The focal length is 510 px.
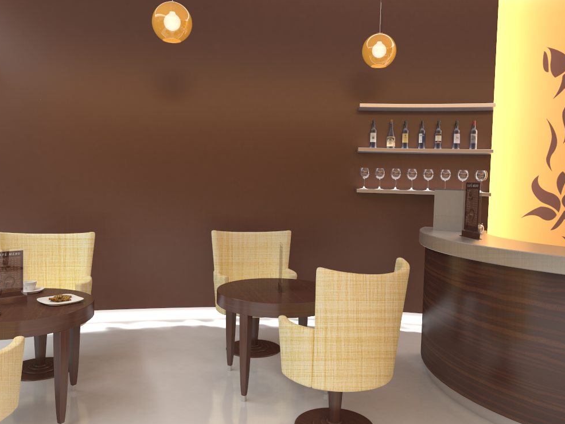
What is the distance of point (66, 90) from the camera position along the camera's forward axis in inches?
196

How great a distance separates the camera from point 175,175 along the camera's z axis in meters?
5.30

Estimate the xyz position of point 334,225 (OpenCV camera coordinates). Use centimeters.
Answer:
(56, 15, 549)

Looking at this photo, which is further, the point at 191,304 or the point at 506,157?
the point at 506,157

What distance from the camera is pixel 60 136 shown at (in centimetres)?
499

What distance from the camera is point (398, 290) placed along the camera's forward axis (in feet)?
9.04

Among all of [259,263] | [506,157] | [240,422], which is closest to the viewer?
[240,422]

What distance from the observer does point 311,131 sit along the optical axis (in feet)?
17.8

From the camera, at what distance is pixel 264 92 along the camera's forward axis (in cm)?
538

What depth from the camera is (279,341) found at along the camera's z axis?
15.3 feet

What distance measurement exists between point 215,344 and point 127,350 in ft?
2.44

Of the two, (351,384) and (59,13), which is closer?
(351,384)

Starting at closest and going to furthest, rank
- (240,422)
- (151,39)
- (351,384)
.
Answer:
(351,384) → (240,422) → (151,39)

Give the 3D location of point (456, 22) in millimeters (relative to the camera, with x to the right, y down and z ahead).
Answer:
(1789, -1941, 5196)

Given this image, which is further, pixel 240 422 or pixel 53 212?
pixel 53 212

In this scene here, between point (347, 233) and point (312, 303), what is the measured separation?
2.26m

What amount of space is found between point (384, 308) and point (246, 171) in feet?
9.91

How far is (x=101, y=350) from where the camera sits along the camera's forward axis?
14.1 feet

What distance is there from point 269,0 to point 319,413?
13.5 ft

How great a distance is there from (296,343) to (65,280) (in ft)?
7.44

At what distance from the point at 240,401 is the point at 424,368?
1586mm

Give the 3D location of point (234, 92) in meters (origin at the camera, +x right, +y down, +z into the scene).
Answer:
(-0.51, -1.26, 5.35)

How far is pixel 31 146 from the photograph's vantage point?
4.92 meters
